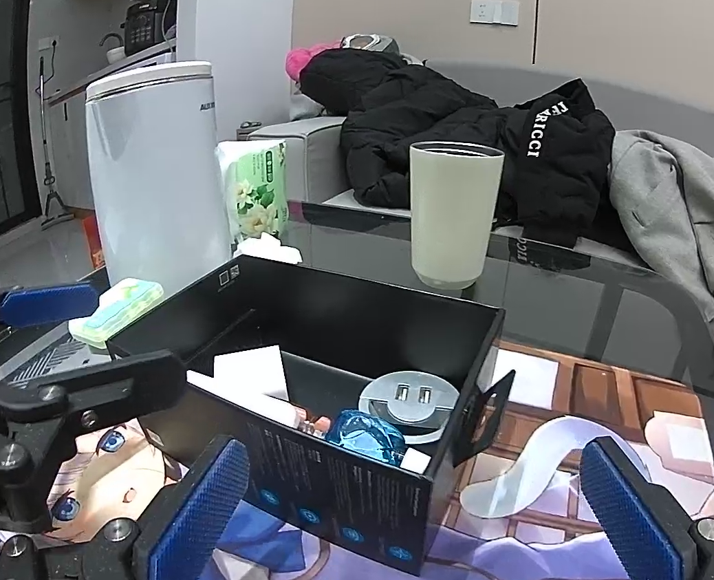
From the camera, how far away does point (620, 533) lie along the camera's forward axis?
71 millimetres

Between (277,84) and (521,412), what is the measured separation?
5.734 feet

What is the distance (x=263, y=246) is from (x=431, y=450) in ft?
0.973

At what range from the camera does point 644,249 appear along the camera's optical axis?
0.631 m

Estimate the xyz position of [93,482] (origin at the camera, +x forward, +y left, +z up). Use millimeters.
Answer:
(193, 159, -106)

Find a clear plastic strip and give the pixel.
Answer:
(532,468)

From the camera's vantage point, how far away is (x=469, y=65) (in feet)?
4.097

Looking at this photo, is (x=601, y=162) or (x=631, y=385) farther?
(x=601, y=162)

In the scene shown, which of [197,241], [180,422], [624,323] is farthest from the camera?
[197,241]

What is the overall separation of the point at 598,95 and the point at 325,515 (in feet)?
4.471

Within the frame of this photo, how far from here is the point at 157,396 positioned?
122 millimetres

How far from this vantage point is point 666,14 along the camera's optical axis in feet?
2.789

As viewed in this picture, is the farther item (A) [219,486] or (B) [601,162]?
(B) [601,162]

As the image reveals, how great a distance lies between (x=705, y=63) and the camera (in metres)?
0.839

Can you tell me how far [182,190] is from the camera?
14.31 inches

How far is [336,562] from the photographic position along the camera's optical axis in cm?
15.9

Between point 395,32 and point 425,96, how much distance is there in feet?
1.880

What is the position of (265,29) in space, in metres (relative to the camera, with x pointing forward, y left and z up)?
(1.483, 0.409, 1.075)
